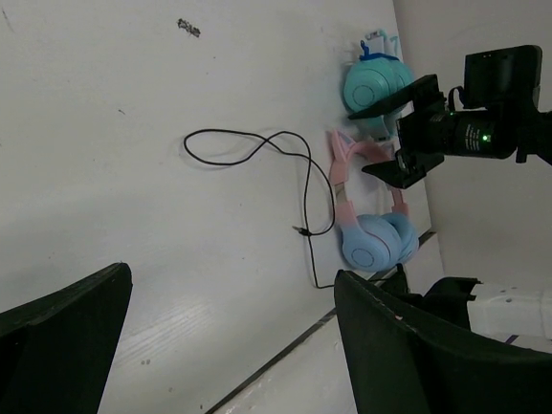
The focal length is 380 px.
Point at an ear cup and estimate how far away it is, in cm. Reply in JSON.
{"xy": [408, 234], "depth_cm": 57.3}
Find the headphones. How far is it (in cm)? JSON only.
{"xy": [378, 243], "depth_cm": 51.8}
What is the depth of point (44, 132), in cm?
28.9
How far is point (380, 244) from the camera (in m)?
0.518
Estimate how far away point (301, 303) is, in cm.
49.7
